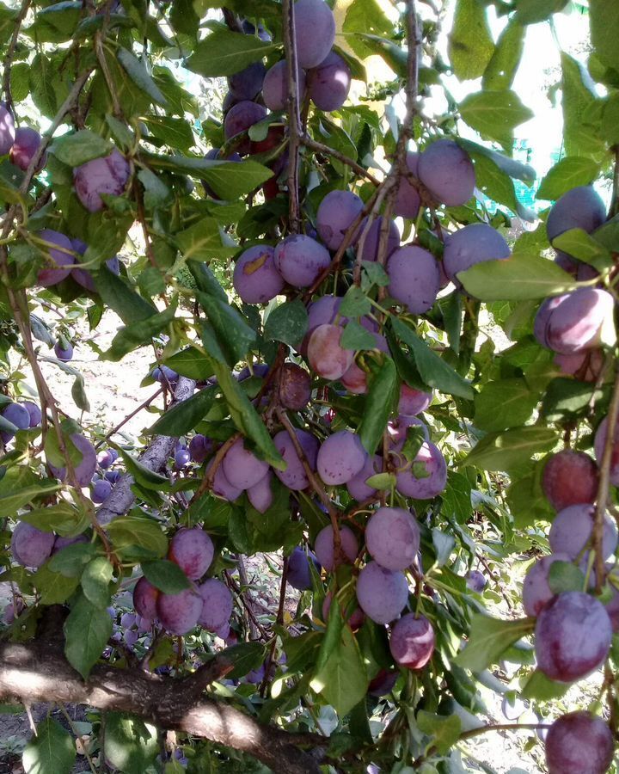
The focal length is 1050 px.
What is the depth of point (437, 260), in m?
0.731
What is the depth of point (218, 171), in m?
0.700
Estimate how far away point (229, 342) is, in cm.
64.1
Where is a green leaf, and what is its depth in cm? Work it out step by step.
Pixel: (516, 279)
Opposite edges: (459, 279), (573, 278)
Span in the image = √((573 − 459)² + (279 − 278)²) = 114 px
Physical span ≈ 6.1 cm
Depth = focal length × physical span ÷ span in the image = 1050 × 6.1 ÷ 114 = 56.2 cm
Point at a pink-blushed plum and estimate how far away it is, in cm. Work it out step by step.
Pixel: (572, 636)
Opposite edges: (558, 681), (585, 594)
Span in the image = √((585 − 558)² + (681 − 594)²) = 91 px
Physical span ≈ 4.4 cm
Depth = focal length × physical span ÷ span in the image = 1050 × 4.4 ÷ 91 = 50.8 cm
